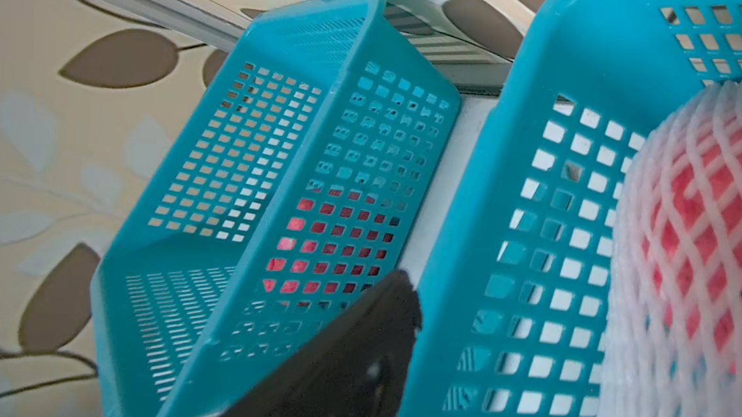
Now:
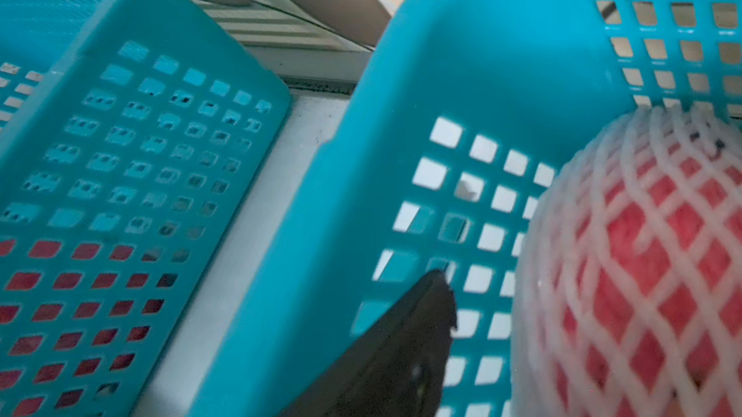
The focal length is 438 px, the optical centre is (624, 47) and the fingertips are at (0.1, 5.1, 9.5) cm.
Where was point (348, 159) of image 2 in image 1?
[501, 125]
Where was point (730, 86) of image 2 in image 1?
out of view
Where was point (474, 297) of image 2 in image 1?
[586, 222]
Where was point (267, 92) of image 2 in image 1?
[446, 94]
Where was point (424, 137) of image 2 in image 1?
[549, 107]
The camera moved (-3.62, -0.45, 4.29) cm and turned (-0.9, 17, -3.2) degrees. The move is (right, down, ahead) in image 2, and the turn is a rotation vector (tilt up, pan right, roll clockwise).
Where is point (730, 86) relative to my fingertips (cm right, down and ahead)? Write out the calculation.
In image 1: out of view, so can't triangulate
Depth by eye ≈ 12.9 cm
Right of the camera = (x - centre x) · depth / focal length = (730 - 624) · 12.9 / 438 = 3.1 cm
Down from the camera = (y - centre y) · depth / focal length = (86 - 47) · 12.9 / 438 = 1.1 cm
Offset = (right, down, depth) - fingertips = (3.1, 1.1, 12.9) - (0.1, 5.1, 9.5) = (3.0, -4.0, 3.4) cm
Between the fingers? no
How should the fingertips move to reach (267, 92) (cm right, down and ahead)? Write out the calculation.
In image 1: (446, 94)
Lens distortion: small
Without the rotation = (446, 94) rotated by (0.9, -17, 3.2) degrees = (266, 79)
Disparity in y = 79 - 92 = -13 px
Pixels from centre = 79 - 47 = 32 px
Depth = (focal length · move down - pixels from centre · move ahead) / disparity = (438 · (-0.45) - 32 · 4.29) / (-13) = (-197.1 - 137.28) / (-13) = -334.38 / (-13) = 25.7 cm
Right of the camera ≈ -21.1 cm
Down from the camera ≈ 2.4 cm
Offset = (right, down, depth) - fingertips = (-21.1, 2.4, 25.7) - (0.1, 5.1, 9.5) = (-21.2, -2.7, 16.2) cm
Between the fingers? no
